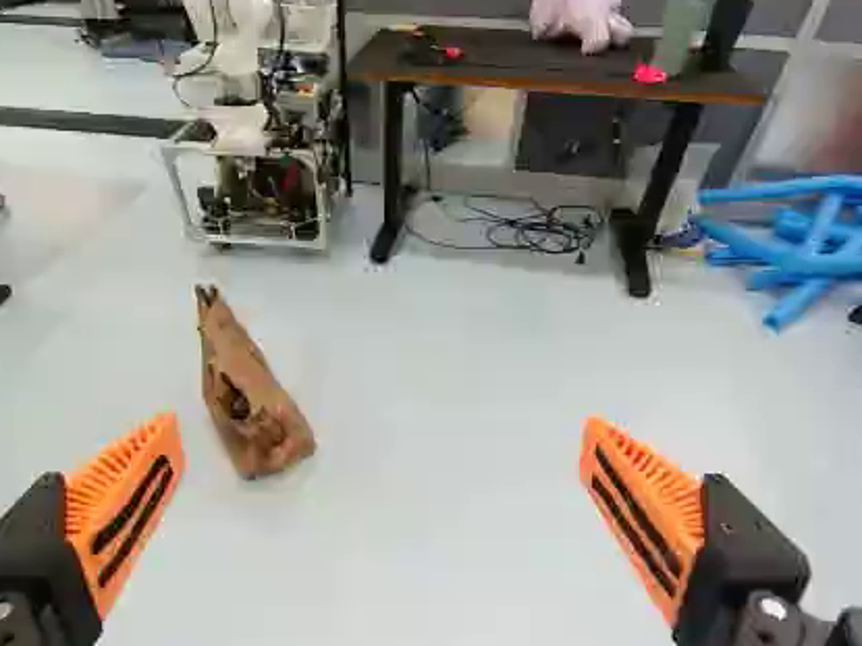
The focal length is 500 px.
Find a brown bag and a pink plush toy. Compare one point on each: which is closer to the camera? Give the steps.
Brown bag: at (264, 431), depth: about 99.0 cm
Pink plush toy: at (568, 5), depth: about 147.0 cm
Compare the depths: 99.0 < 147.0
Closer: brown bag
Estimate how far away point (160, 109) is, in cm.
292.9
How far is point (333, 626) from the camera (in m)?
0.89
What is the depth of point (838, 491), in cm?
107.5
